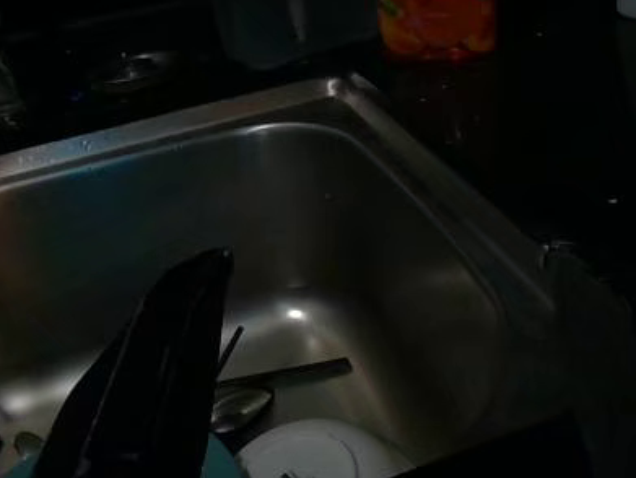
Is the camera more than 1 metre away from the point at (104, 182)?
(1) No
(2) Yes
(1)
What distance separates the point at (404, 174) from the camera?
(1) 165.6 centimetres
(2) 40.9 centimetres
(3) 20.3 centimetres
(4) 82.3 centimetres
(2)
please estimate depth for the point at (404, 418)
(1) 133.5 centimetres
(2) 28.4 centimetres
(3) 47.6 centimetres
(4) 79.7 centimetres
(3)
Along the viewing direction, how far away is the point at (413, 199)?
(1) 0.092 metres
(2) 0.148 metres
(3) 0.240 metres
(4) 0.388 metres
(4)
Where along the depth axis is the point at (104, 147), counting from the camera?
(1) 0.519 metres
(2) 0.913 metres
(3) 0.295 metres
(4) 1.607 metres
(1)
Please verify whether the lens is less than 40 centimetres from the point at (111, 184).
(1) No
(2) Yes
(1)
